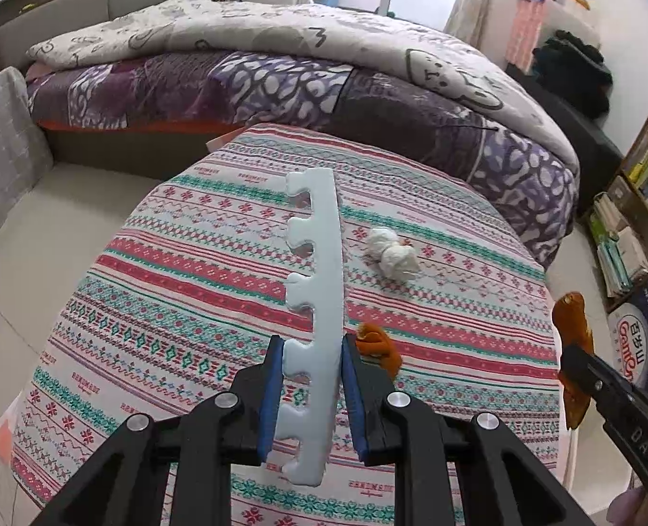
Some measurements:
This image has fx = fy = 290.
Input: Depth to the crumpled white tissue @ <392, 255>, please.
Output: 29.3 cm.
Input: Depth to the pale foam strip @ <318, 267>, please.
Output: 12.4 cm.
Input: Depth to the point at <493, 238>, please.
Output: 38.8 cm.
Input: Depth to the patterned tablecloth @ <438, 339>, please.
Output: 28.3 cm.
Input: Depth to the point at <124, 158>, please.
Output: 69.0 cm.
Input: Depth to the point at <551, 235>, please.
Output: 44.2 cm.
